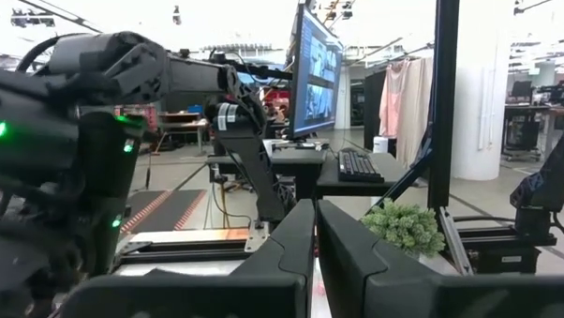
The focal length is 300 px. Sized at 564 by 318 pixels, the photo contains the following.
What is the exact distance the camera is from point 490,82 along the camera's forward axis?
3369mm

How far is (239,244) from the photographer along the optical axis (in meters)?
0.73

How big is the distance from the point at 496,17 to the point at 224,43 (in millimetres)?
3588

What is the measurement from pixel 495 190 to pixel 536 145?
4.634ft

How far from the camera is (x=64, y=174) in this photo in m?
0.21

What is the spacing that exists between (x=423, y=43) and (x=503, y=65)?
1541mm

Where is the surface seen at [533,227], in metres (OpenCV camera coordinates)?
(0.572, 0.156, 0.671)

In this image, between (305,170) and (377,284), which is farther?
(305,170)

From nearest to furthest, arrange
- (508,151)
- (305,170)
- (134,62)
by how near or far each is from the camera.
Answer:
(134,62), (305,170), (508,151)

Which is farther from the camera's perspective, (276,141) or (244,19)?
(244,19)

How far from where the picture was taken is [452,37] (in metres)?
0.58

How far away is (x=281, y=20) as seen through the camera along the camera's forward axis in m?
4.62

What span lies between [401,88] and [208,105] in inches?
150.31

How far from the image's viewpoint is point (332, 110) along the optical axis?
4.600ft

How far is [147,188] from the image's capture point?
4.07 metres

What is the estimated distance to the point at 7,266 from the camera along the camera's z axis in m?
0.17

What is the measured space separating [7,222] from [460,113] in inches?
163.34

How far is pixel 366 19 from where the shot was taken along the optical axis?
467.2 centimetres

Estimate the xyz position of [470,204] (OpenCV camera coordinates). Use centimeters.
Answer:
(194.1, 46.3, 306.2)

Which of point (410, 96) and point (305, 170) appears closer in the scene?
point (305, 170)

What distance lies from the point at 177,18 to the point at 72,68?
5090 mm

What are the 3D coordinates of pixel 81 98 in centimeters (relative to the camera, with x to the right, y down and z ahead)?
(-13.6, -4.1, 20.7)

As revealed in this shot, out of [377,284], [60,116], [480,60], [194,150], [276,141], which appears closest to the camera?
[377,284]
